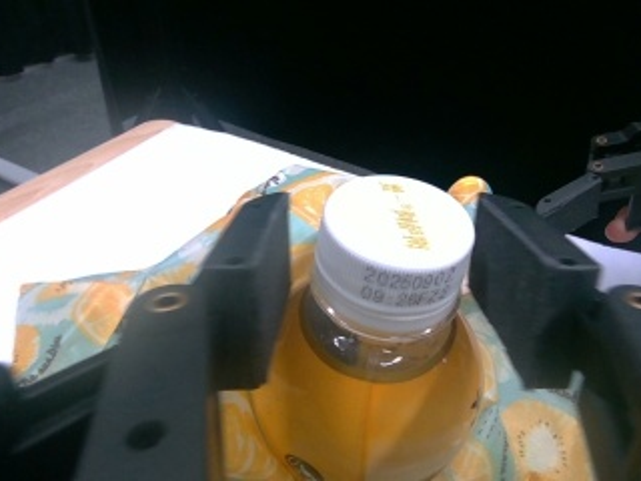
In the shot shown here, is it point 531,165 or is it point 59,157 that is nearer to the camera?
point 531,165

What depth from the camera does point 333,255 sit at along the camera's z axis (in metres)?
0.087

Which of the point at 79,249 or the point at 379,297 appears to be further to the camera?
the point at 79,249

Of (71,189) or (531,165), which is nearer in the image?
(71,189)

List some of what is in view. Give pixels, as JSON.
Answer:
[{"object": "white cap", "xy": [395, 249]}]

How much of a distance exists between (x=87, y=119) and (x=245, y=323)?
1.956 metres

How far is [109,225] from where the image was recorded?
329 millimetres

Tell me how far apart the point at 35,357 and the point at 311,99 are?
3.381ft

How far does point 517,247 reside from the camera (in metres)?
0.083

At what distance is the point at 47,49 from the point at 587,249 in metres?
2.388

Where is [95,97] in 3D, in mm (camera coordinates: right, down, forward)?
(-947, -606, 1896)

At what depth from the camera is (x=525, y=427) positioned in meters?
0.196

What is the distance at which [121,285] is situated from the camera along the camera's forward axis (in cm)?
25.1

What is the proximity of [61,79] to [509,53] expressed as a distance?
1.960 metres

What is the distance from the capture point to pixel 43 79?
1.993m

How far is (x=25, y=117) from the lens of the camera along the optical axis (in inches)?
67.81

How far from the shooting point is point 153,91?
1323 mm

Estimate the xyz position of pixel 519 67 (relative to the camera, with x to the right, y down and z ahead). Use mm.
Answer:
(395, -344, 827)
